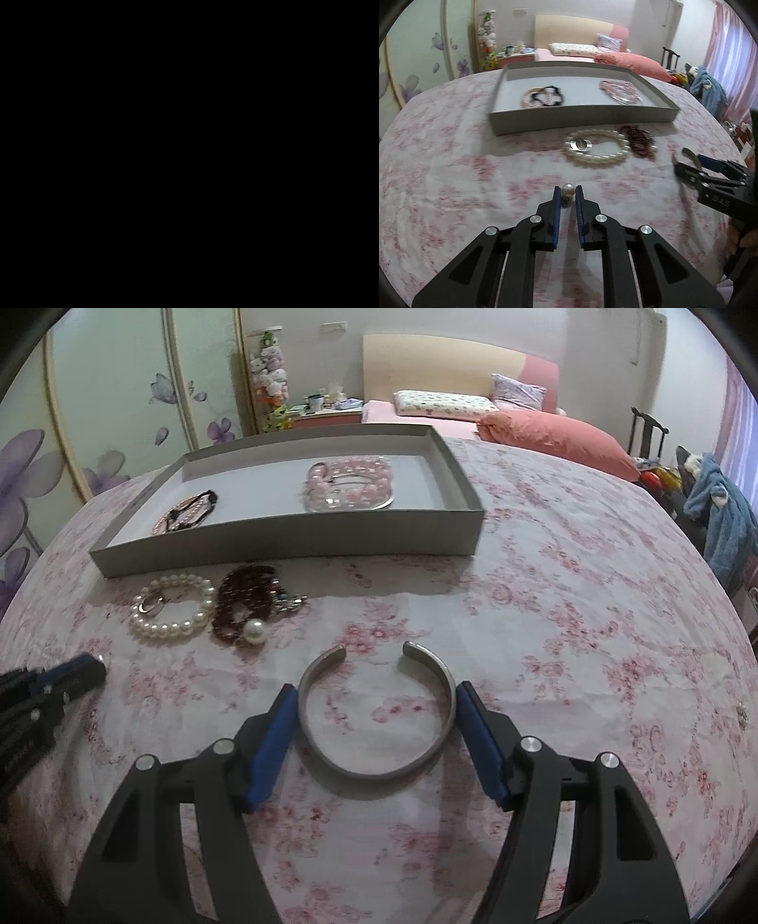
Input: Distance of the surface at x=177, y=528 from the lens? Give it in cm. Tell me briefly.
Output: 21.1 centimeters, roughly.
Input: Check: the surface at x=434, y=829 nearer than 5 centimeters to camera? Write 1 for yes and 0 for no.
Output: 0
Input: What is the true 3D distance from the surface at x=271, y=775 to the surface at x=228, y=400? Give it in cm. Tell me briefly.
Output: Somewhere around 217.6 centimeters.
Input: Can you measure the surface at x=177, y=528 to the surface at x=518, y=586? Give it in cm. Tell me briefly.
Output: Looks like 28.1 centimeters.
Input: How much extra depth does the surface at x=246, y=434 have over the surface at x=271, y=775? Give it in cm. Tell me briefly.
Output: Estimated 161.1 centimeters.
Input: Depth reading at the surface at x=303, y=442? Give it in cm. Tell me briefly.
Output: Looks like 28.8 centimeters.
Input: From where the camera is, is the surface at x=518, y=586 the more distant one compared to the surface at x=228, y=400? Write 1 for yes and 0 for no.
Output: 0
